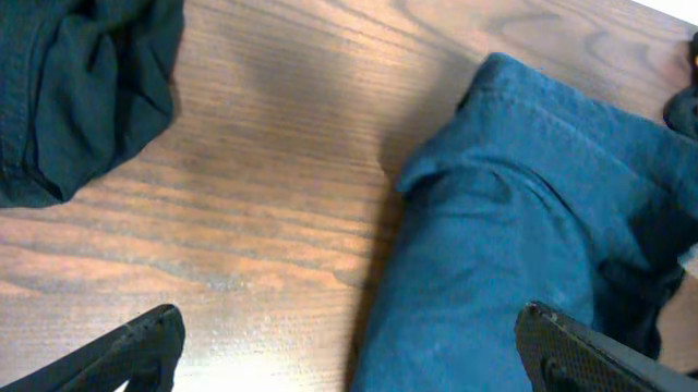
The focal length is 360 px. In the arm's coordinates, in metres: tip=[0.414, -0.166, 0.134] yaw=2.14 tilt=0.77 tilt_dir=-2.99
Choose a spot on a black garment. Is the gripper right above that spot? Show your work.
Black garment: pixel (75, 88)
Where the gripper would land: (265, 296)
Gap right in the picture ≈ -0.107 m
Gap up in the picture ≈ 0.102 m
Picture right, in the arm's axes = (cos(yaw), sin(yaw)) = (cos(2.14), sin(2.14)) = (-0.539, 0.842)
Picture up, in the arm's axes = (-sin(yaw), cos(yaw)) = (-0.842, -0.539)
Move = gap right * picture right + gap up * picture up = -0.107 * (-0.539, 0.842) + 0.102 * (-0.842, -0.539) = (-0.028, -0.145) m
Target = tip + move = (0.414, -0.166) + (-0.028, -0.145) = (0.386, -0.311) m
Length of the move = sqrt((-0.028)^2 + (-0.145)^2) = 0.148 m
Lined up (within 0.02 m)? 0.148 >= 0.02, so no
